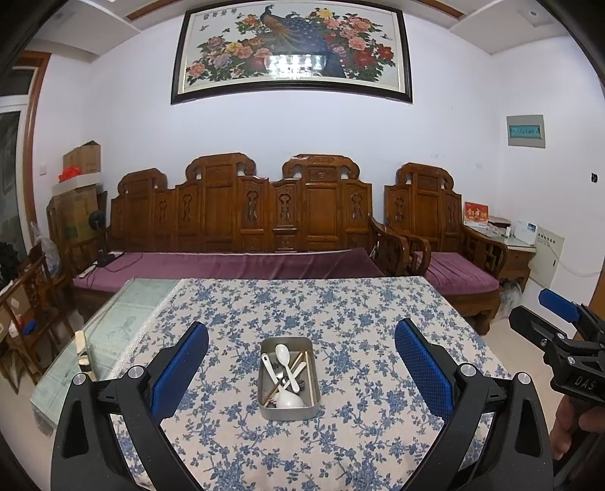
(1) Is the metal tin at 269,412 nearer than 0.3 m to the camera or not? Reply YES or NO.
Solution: NO
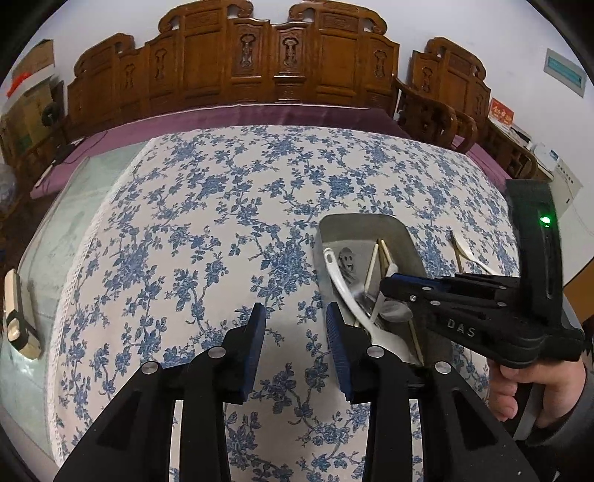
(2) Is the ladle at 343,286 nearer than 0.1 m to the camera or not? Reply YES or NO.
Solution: NO
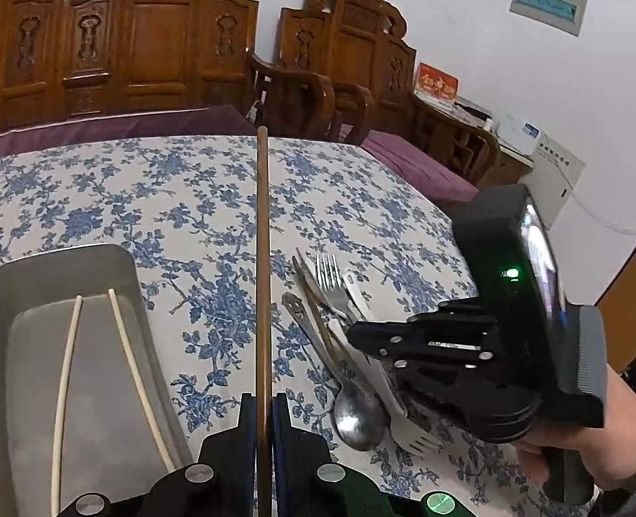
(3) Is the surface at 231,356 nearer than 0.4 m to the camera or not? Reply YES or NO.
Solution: YES
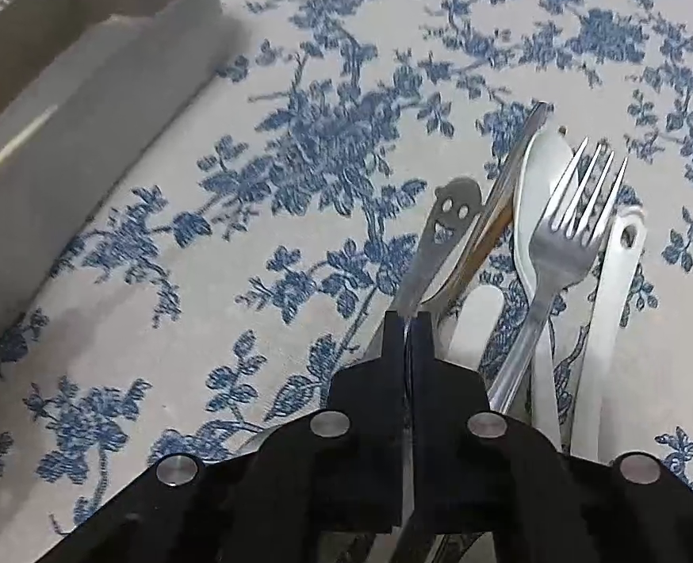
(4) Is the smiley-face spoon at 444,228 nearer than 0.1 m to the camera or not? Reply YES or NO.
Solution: NO
